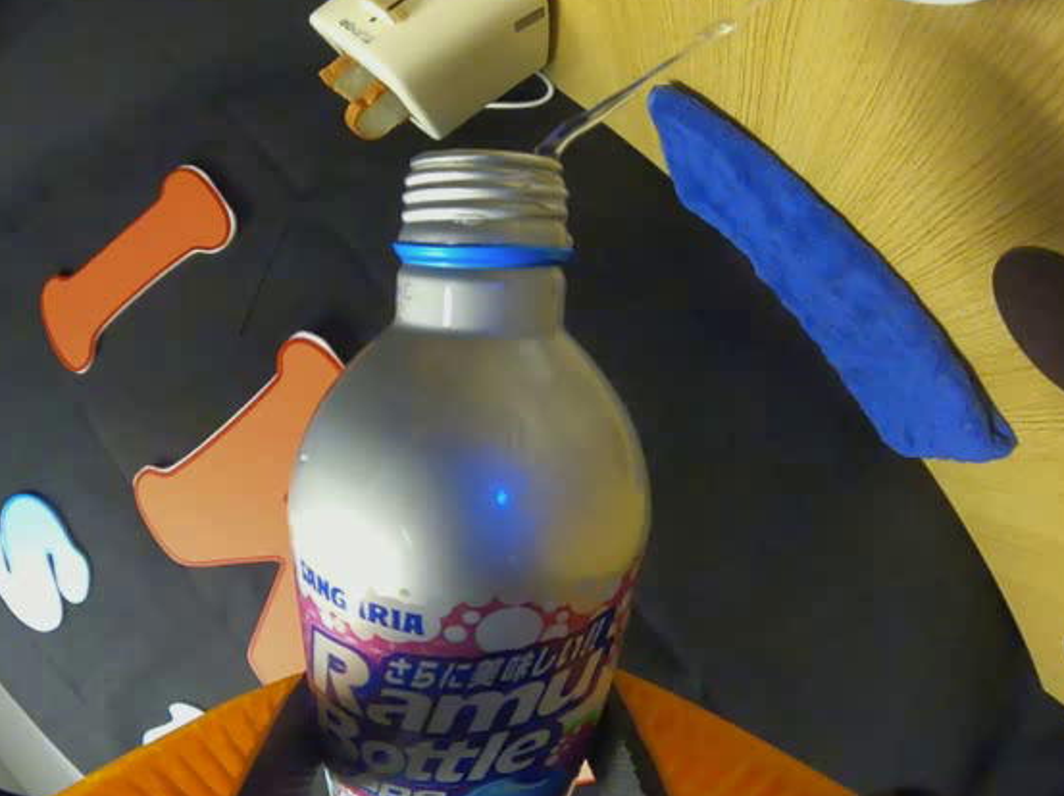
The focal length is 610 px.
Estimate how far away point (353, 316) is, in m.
0.60
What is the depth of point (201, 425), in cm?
63.6
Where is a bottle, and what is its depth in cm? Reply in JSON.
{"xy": [472, 468], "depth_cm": 8.6}
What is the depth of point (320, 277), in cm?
58.3
